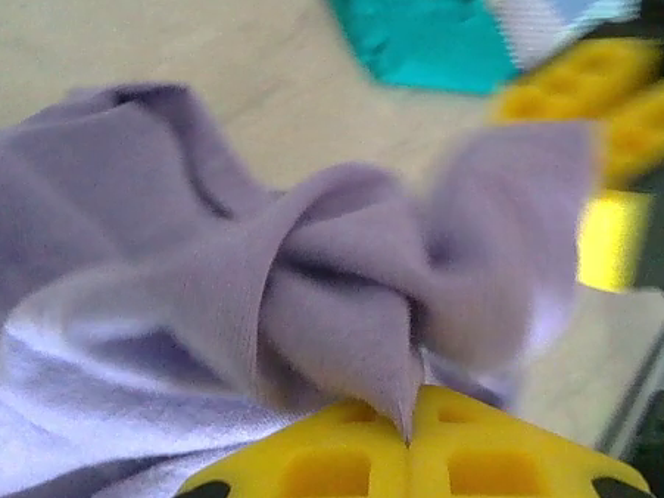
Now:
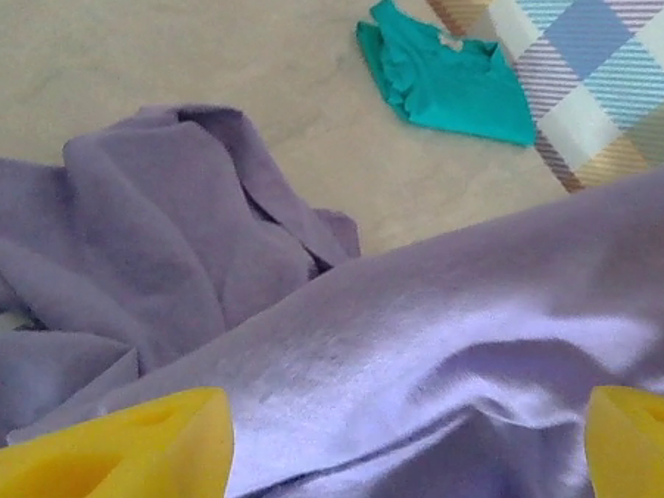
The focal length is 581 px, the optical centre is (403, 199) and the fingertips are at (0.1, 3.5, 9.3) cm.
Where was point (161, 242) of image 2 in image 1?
[91, 255]
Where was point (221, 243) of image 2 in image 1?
[162, 248]
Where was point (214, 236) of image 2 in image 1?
[155, 240]
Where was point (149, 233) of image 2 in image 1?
[77, 246]
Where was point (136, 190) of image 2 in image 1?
[60, 196]
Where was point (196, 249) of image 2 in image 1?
[132, 259]
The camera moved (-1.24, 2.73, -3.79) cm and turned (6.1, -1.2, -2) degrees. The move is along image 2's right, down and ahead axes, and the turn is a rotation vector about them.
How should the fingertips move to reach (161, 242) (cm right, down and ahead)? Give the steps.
In image 1: (91, 255)
Lens distortion: small
Corrected for the turn = (91, 255) rotated by (-6.1, 1.2, 2) degrees = (99, 306)
Parallax in y = 306 − 242 = 64 px
Pixels from centre = 306 − 199 = 107 px
Depth = (focal length × move down − pixels from centre × move ahead) / parallax = (581 × 2.73 − 107 × (-3.79)) / 64 = (1586.13 − (-405.53)) / 64 = 1991.66 / 64 = 31.1 cm
Right of the camera = (x − centre x) × depth / focal length = (161 − 403) × 31.1 / 581 = -13.0 cm
Down from the camera = (y − centre y) × depth / focal length = (242 − 199) × 31.1 / 581 = 2.3 cm
Offset = (right, down, depth) − fingertips = (-13.0, 2.3, 31.1) − (0.1, 3.5, 9.3) = (-13.1, -1.2, 21.8) cm
Between the fingers? no
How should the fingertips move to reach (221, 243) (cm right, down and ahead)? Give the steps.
In image 1: (162, 248)
Lens distortion: small
Corrected for the turn = (162, 248) rotated by (-6.1, 1.2, 2) degrees = (170, 302)
Parallax in y = 302 − 243 = 59 px
Pixels from centre = 302 − 199 = 103 px
Depth = (focal length × move down − pixels from centre × move ahead) / parallax = (581 × 2.73 − 103 × (-3.79)) / 59 = (1586.13 − (-390.37)) / 59 = 1976.5 / 59 = 33.5 cm
Right of the camera = (x − centre x) × depth / focal length = (221 − 403) × 33.5 / 581 = -10.5 cm
Down from the camera = (y − centre y) × depth / focal length = (243 − 199) × 33.5 / 581 = 2.5 cm
Offset = (right, down, depth) − fingertips = (-10.5, 2.5, 33.5) − (0.1, 3.5, 9.3) = (-10.6, -1.0, 24.2) cm
Between the fingers? no
